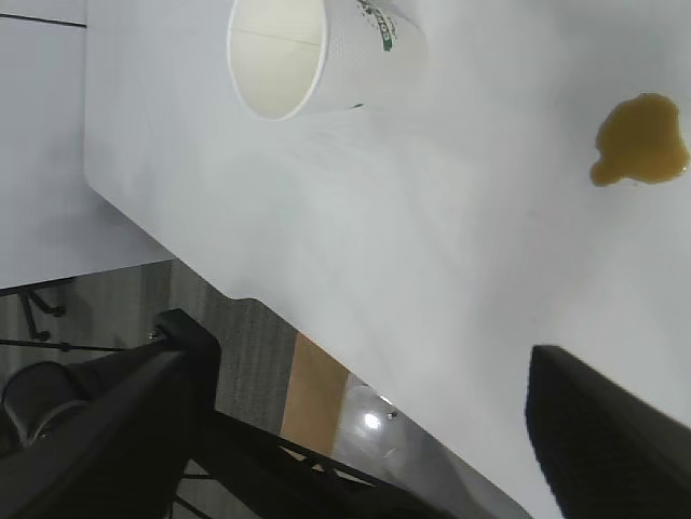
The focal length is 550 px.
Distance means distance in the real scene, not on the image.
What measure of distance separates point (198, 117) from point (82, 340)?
2.531m

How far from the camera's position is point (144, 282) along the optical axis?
7.495ft

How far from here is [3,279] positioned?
2.273 feet

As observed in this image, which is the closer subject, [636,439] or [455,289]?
[636,439]

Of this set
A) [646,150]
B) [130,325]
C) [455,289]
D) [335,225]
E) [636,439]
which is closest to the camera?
[636,439]

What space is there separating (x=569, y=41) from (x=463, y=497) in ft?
1.710

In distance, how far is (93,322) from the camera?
261.8cm

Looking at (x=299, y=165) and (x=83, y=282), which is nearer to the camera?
(x=299, y=165)

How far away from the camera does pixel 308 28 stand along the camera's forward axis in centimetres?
30.9

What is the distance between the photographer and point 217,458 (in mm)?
573

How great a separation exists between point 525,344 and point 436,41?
0.203 m

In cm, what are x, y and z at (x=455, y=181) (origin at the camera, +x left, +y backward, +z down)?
(-7.0, -36.7, -4.4)

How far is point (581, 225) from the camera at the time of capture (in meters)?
0.318

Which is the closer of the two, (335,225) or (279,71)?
(279,71)

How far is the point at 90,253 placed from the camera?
2.496 ft

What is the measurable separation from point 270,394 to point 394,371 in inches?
59.89

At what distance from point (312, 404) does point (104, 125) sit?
135.2 cm

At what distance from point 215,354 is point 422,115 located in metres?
0.338

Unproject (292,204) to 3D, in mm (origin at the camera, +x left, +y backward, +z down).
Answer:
(48, -468, -36)

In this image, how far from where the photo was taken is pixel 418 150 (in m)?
0.382

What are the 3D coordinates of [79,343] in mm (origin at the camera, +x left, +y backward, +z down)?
(1324, -2742, 470)

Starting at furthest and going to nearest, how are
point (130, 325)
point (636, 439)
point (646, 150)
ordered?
1. point (130, 325)
2. point (646, 150)
3. point (636, 439)

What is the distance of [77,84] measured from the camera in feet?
2.207
